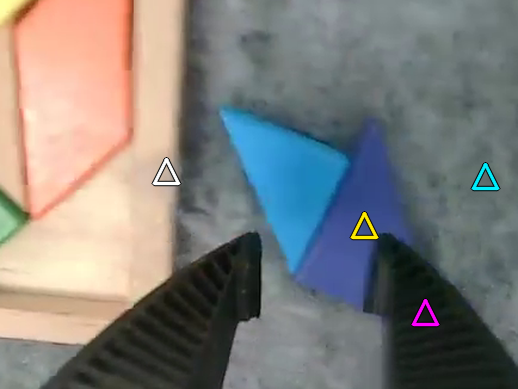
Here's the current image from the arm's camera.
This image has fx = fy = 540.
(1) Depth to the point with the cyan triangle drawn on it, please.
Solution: 14 cm.
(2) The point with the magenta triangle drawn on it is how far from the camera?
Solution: 10 cm.
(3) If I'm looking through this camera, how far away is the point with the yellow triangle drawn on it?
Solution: 14 cm.
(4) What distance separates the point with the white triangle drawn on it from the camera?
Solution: 13 cm.
